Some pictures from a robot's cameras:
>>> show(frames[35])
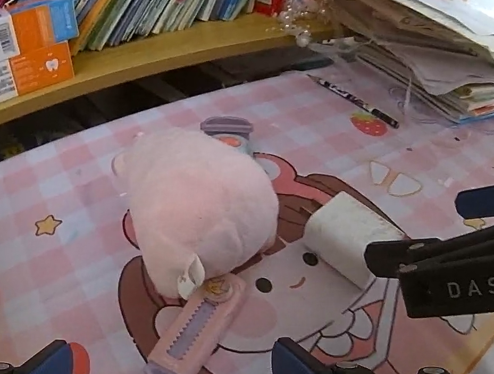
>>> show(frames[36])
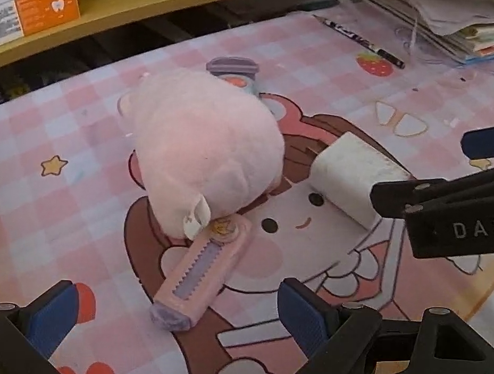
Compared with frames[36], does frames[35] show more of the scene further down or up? up
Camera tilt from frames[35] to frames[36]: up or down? down
